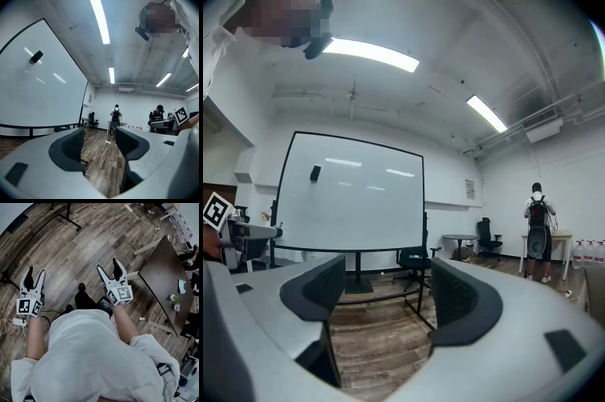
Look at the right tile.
Measured in 3D, the distance from the spot at (361,248) to the whiteboard @ (350,192) is 0.43 m.
Going straight from the spot at (412,236) to the spot at (360,136) covers 2.22 m.
From the viewpoint, the spot at (412,236) is farther than the whiteboard @ (350,192) by approximately 0.20 m.
Checking the spot at (492,166) against the spot at (360,136), the one with less depth is the spot at (360,136).
With the spot at (361,248) set to zero depth, the spot at (429,106) sits at 1.37 m.
The Euclidean distance from the spot at (462,241) to the spot at (455,135) measures 2.86 m.
